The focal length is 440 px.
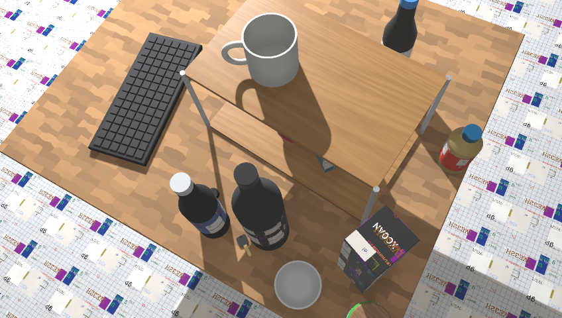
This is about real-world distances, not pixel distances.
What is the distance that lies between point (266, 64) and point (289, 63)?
0.132ft

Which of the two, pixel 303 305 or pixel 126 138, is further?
pixel 126 138

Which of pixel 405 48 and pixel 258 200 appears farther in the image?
pixel 405 48

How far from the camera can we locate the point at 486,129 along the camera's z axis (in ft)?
5.16

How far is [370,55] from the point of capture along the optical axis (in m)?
0.72

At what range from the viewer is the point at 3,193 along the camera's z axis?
161.3cm

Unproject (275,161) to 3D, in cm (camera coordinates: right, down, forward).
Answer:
(-1.1, 0.5, 87.0)

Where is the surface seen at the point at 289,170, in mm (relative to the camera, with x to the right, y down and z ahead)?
(16, 23, 860)

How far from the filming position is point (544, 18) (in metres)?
1.74

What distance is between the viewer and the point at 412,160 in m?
0.86

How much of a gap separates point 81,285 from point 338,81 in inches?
47.05

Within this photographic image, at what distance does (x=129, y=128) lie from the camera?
0.92 meters

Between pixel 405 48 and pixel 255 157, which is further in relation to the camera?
pixel 255 157

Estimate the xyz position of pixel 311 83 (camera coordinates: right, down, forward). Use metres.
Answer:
(0.048, -0.121, 0.712)

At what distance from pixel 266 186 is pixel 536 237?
46.36 inches

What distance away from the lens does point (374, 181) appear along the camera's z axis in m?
0.64

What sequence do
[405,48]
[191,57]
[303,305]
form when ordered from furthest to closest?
[191,57]
[405,48]
[303,305]

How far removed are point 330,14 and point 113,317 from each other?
3.718ft

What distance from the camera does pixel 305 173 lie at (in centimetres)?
85.5

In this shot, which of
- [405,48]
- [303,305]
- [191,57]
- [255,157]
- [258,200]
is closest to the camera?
[258,200]

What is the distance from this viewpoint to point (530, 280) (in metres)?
1.37

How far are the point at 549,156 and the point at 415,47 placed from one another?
876mm

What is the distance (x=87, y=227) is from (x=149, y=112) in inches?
31.78
